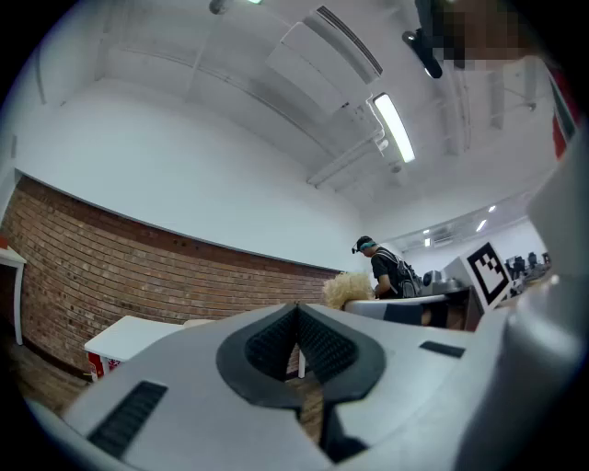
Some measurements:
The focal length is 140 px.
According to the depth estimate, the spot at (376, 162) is 7.4 ft from the camera.
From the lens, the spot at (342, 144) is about 7.0 ft away.
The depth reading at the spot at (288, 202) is 6.1 ft.
